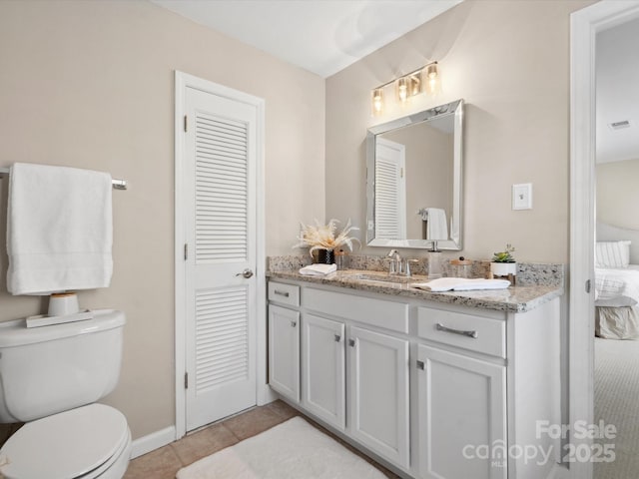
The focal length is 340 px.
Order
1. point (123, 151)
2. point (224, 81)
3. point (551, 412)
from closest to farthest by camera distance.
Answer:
point (551, 412) < point (123, 151) < point (224, 81)

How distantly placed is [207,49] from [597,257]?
17.7 feet

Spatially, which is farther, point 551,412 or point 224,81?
point 224,81

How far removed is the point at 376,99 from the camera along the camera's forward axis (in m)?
2.30

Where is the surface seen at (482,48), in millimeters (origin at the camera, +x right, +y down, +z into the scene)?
(868, -1017, 1812)

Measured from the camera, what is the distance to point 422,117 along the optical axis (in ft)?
6.81

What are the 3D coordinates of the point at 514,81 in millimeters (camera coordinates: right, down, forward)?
(970, -787, 1693)

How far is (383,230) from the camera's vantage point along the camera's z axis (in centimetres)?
233

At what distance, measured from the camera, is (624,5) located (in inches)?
55.1

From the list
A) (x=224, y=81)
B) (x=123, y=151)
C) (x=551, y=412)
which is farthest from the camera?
(x=224, y=81)

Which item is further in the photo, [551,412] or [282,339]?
[282,339]

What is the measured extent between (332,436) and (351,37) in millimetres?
2453

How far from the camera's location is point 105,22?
1.73m

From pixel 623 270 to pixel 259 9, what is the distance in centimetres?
470

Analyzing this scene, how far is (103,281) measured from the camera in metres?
1.59

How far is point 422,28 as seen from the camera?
6.79 feet

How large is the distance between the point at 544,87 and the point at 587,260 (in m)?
0.82

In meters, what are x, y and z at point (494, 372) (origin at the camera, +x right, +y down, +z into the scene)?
(0.61, 0.47, 1.20)

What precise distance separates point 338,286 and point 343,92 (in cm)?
159

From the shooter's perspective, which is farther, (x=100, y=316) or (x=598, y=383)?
(x=598, y=383)

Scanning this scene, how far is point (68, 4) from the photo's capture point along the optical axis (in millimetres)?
1627

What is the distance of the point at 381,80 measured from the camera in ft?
7.66

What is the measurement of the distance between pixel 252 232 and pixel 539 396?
68.8 inches
